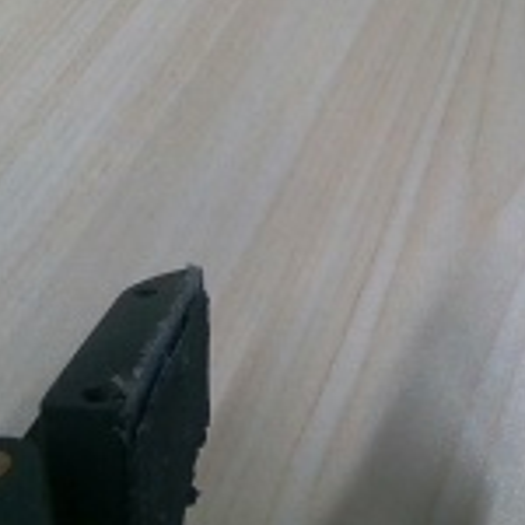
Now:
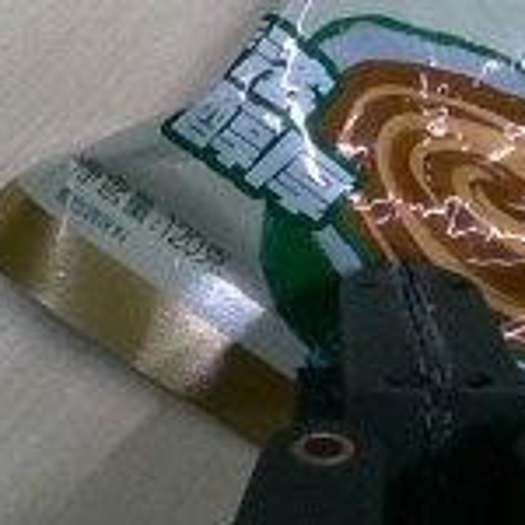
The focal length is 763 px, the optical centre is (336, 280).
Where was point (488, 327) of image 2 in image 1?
on the gripper
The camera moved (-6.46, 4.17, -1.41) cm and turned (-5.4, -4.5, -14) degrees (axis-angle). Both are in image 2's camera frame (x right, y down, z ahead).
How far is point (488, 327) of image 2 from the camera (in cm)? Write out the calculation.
Match in image 1: it moves with the camera, so can't triangulate
Estimated depth ≈ 8.6 cm
